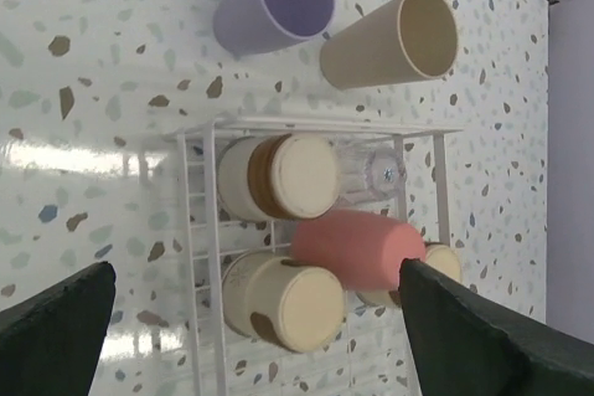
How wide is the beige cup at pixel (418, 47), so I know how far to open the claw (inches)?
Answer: 2.9 in
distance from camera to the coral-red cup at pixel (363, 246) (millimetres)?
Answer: 386 mm
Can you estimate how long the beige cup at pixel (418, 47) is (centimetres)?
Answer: 13.8 cm
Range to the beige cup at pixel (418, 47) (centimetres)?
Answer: 49.6 cm
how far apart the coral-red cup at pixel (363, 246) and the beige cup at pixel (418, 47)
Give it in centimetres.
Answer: 23.2 cm
